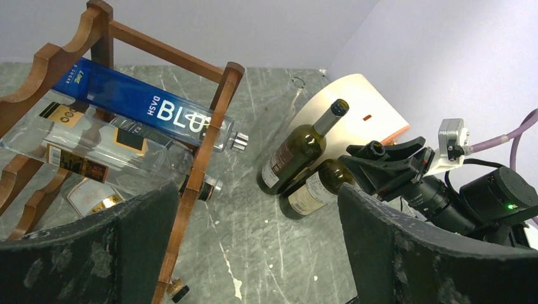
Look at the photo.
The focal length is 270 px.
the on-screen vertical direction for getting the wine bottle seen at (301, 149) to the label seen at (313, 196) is down
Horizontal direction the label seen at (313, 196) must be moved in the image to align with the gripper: left.
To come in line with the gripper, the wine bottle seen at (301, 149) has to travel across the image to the left.
